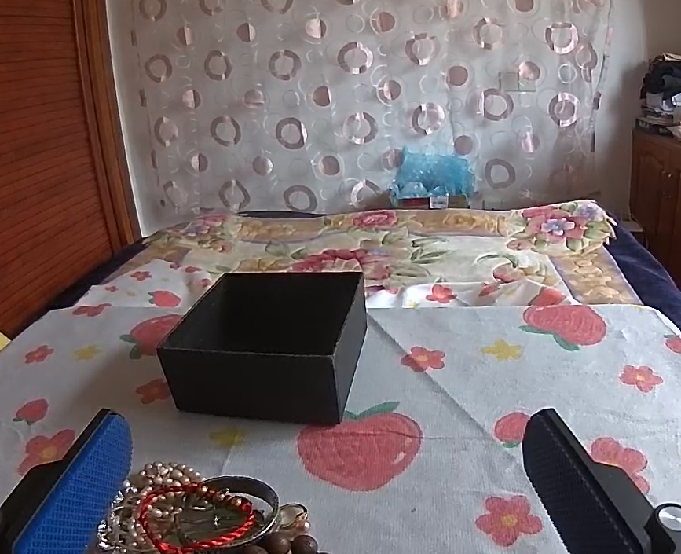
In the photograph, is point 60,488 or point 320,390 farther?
point 320,390

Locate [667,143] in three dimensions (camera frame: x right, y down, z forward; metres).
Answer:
(1.341, -0.547, 1.599)

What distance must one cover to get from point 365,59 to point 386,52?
0.10m

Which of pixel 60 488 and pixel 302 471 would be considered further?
pixel 302 471

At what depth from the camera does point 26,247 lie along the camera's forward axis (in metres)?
1.02

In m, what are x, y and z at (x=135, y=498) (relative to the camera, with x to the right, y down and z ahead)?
(-0.119, 0.129, 0.243)

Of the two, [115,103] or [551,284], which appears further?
[115,103]

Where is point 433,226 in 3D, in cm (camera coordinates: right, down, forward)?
(27.7, -15.0, 142.7)

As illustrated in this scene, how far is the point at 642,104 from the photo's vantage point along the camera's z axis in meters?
1.83

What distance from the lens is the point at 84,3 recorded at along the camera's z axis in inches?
45.27

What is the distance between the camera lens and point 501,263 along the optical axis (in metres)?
1.19

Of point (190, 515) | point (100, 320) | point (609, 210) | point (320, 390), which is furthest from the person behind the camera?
point (609, 210)

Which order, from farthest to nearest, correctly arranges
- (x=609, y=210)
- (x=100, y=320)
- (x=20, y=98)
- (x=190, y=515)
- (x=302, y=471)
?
1. (x=609, y=210)
2. (x=20, y=98)
3. (x=100, y=320)
4. (x=302, y=471)
5. (x=190, y=515)

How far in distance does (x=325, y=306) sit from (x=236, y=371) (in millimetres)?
123

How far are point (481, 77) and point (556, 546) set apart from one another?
2.08 m

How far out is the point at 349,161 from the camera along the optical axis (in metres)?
2.19

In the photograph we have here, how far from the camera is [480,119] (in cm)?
203.3

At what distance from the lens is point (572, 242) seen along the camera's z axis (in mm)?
1245

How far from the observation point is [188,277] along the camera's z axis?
120.0 centimetres

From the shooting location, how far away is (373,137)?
213.3 cm

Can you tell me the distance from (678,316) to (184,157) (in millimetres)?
2172

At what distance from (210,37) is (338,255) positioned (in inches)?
55.12

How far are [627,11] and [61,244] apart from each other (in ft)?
7.94
